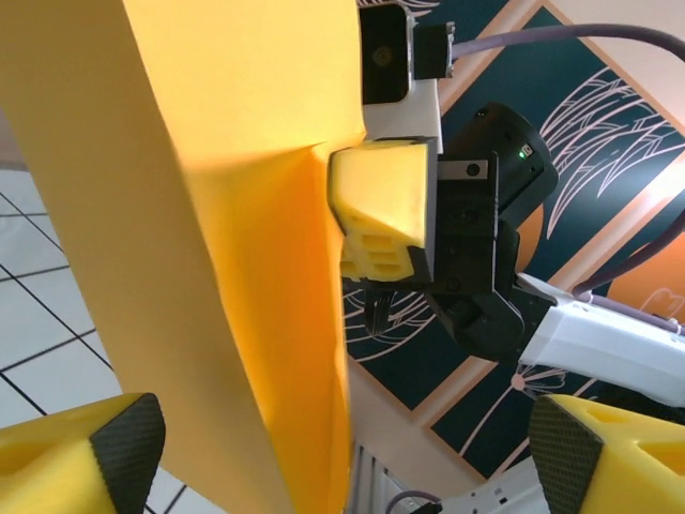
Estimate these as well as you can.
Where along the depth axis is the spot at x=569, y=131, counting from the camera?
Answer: around 65.9 centimeters
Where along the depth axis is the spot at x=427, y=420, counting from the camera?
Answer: around 74.3 centimeters
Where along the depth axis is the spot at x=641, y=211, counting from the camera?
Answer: around 66.1 centimeters
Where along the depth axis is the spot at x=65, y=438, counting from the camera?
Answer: around 7.0 centimeters
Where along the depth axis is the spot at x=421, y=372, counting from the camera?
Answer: around 73.4 centimeters
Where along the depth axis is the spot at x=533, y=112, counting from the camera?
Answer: around 66.1 centimeters
